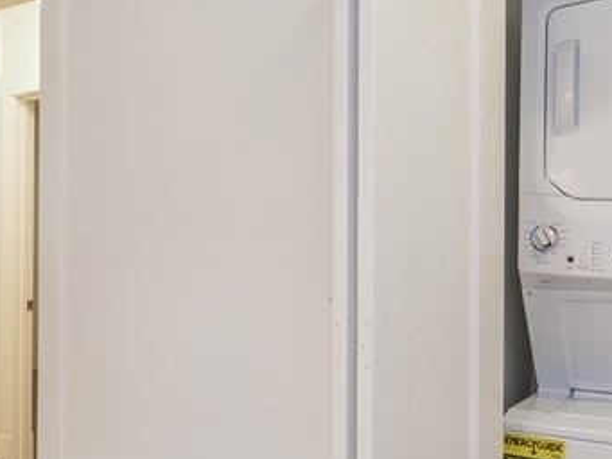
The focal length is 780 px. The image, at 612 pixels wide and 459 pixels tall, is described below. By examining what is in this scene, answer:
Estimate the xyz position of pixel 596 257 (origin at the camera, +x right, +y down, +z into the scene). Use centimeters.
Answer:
(69, 7, 195)

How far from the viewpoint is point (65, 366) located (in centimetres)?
225

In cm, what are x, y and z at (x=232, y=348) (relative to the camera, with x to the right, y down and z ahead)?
(-19, 30, 195)

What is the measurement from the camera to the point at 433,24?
1.50m

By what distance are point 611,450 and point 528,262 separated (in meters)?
0.48

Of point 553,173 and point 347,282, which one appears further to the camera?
point 553,173

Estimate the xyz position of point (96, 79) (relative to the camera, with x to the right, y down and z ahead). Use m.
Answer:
(-0.62, -0.43, 2.22)

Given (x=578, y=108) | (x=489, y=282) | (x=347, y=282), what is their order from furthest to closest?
(x=578, y=108)
(x=489, y=282)
(x=347, y=282)

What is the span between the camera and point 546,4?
6.73 feet

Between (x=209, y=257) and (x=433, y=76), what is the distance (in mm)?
789

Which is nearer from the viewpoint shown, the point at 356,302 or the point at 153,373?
the point at 356,302

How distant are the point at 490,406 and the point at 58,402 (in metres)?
1.26

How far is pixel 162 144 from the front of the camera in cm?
208

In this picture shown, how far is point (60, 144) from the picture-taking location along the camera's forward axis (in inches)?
89.6

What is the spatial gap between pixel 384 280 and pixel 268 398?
0.70m

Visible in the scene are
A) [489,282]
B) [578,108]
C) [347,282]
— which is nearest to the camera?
[347,282]

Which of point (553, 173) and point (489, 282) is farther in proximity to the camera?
point (553, 173)

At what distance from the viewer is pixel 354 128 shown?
1.32 m

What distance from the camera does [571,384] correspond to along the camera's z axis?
2167 millimetres

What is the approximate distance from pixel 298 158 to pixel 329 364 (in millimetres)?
490

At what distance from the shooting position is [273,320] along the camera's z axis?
1.89m

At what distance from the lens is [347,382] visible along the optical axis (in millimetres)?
1312

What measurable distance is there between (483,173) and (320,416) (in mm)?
665
